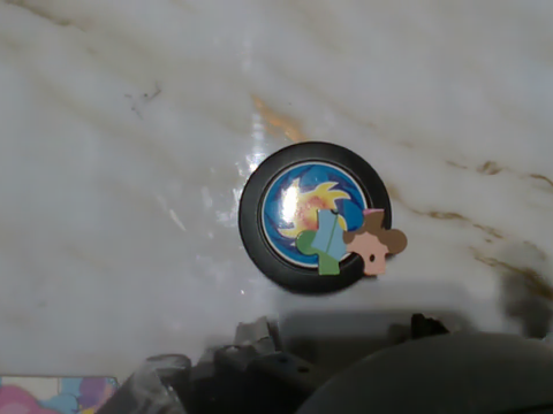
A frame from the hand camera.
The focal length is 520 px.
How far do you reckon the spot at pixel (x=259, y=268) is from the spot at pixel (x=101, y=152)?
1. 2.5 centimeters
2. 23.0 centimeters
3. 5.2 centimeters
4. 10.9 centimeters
4
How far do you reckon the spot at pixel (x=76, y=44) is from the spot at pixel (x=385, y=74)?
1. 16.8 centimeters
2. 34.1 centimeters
1
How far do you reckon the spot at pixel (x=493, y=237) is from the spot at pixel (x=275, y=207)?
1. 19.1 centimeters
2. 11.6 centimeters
2
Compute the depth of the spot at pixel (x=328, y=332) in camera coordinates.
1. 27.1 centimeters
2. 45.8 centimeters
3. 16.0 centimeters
1
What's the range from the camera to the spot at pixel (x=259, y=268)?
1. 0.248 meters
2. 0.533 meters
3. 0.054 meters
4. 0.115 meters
1
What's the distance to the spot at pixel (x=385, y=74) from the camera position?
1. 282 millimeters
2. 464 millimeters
1
